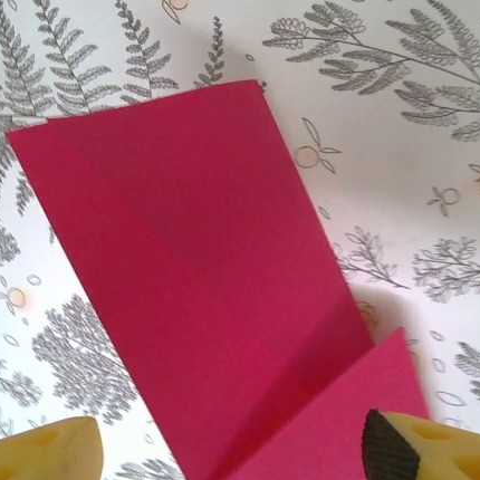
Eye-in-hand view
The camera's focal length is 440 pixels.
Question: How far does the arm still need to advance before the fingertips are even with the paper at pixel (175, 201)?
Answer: 51mm

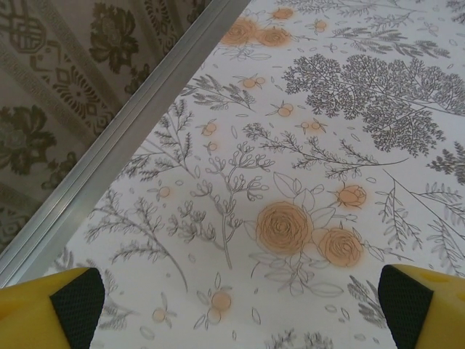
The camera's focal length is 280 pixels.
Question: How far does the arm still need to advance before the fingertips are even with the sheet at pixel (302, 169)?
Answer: 135mm

